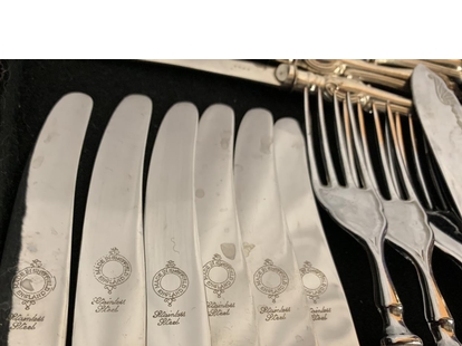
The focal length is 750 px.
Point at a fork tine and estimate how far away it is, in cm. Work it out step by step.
Pixel: (310, 145)
Opposite edges: (305, 88), (317, 193)
Size in pixels = √((317 − 305)² + (193 − 88)²) = 106 px
Physical size ≈ 4.6 cm
Distance from the camera = focal length × physical size / size in pixels = 750 × 4.6 / 106 = 32.5 cm
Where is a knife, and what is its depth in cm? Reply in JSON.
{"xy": [37, 294], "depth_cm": 26.2}
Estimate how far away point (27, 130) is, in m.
0.32
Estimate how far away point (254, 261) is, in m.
0.29
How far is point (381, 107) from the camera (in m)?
0.37
